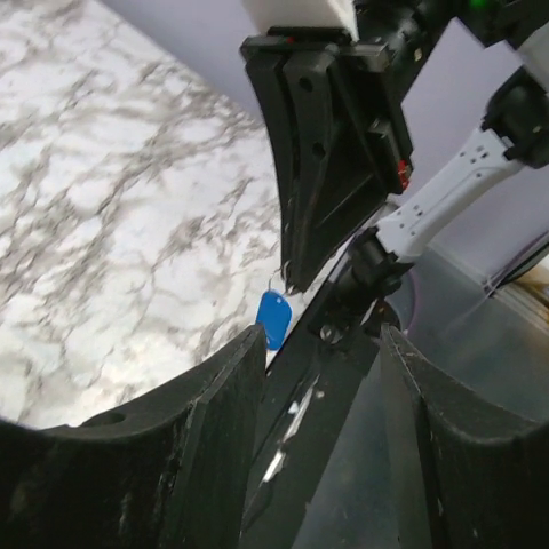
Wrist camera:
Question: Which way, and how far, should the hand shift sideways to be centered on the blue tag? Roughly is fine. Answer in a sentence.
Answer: It's 0.03 m left.

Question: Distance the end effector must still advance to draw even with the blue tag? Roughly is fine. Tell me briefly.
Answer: About 0.07 m, forward only.

